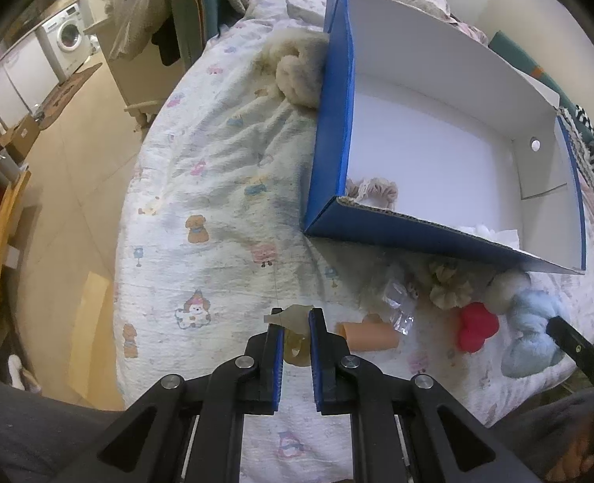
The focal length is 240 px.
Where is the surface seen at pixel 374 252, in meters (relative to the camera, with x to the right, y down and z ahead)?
(0.070, 0.009, 0.211)

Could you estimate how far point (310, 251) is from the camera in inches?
7.97

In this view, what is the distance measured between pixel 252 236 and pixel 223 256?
0.098 ft

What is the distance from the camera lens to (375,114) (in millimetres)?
241

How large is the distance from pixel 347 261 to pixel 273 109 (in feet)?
0.643

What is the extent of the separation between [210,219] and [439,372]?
25.5cm

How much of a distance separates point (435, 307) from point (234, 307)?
185 mm

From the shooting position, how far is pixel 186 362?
15.4 cm

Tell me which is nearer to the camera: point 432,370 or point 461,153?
point 432,370

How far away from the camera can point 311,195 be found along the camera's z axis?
19.0 centimetres

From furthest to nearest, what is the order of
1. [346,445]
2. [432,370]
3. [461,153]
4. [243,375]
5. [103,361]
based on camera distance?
[103,361] > [461,153] > [432,370] > [346,445] > [243,375]

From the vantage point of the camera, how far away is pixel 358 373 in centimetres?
6.9

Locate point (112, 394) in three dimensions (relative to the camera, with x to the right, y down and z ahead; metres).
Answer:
(-0.521, 0.424, 0.427)

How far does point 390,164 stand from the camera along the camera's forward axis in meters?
0.233

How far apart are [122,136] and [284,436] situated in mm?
1212

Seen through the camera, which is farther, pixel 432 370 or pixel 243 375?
pixel 432 370

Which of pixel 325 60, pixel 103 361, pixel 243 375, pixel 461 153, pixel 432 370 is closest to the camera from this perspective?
pixel 243 375

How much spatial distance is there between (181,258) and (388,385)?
177 mm

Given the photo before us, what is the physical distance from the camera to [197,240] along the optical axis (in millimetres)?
194

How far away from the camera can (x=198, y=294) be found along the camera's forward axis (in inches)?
7.05

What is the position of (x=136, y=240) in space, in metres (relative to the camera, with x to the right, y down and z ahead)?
(-0.143, -0.002, 0.181)

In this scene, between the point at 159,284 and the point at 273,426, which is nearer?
the point at 273,426

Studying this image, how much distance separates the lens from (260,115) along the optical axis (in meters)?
0.252
